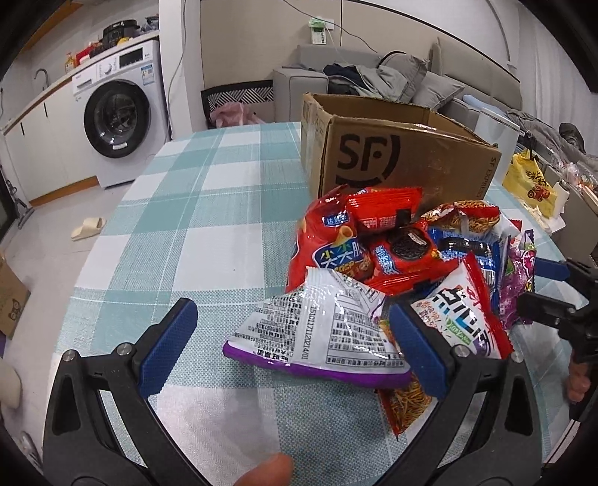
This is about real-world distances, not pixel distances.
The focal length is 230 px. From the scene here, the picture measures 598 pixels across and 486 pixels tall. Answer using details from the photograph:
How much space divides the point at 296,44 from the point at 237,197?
203.4cm

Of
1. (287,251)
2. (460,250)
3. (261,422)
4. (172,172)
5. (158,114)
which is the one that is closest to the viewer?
(261,422)

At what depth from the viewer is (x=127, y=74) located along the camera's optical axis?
3.138 feet

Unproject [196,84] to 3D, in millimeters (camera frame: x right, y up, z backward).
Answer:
(-774, 1228, -1463)

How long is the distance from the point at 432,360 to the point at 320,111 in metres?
0.245

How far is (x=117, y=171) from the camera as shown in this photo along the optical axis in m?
1.461

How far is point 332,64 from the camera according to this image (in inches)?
57.97

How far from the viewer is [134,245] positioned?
259 mm

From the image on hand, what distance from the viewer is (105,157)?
1.360 m

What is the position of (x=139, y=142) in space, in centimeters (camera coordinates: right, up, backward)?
(-112.2, 68.5, -132.1)

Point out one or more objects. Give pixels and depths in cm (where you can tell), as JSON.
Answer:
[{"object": "open SF cardboard box", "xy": [396, 156], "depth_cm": 20.6}, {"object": "washing machine", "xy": [119, 112], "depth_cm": 114.3}, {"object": "sofa", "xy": [301, 85], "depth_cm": 113.5}, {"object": "yellow bag", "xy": [530, 187]}]

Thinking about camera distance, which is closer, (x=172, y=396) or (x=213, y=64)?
(x=172, y=396)

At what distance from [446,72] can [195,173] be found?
2765mm

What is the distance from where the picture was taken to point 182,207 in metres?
0.320

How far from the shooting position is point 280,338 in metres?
0.125

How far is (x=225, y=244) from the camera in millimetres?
265

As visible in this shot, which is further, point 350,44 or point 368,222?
point 350,44

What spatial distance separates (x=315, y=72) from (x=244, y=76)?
0.835 meters
